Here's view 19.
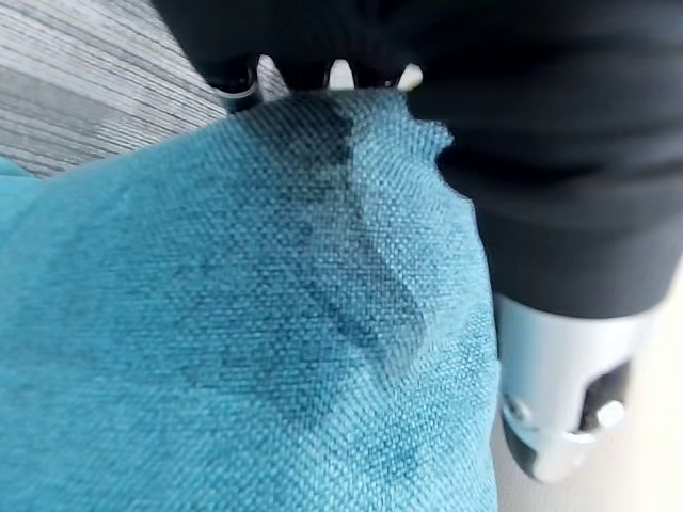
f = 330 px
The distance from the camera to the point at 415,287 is eighty-six millimetres.
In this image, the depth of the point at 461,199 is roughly ninety-five millimetres.
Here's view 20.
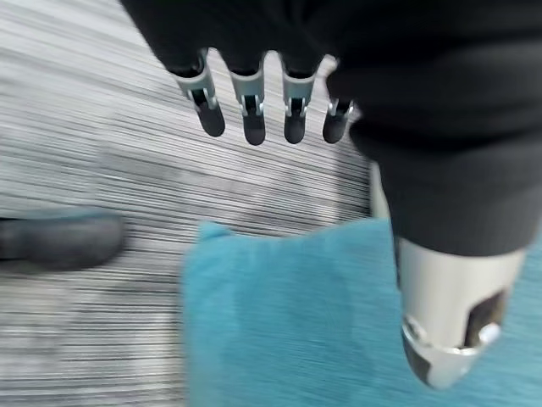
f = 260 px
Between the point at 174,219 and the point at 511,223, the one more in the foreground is the point at 511,223.
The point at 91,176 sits four hundred eight millimetres from the camera.
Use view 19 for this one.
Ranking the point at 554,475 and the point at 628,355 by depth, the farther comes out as the point at 554,475.
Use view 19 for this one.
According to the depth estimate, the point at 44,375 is ninety-five millimetres from the camera.
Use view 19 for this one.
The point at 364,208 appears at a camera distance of eighty-six millimetres.
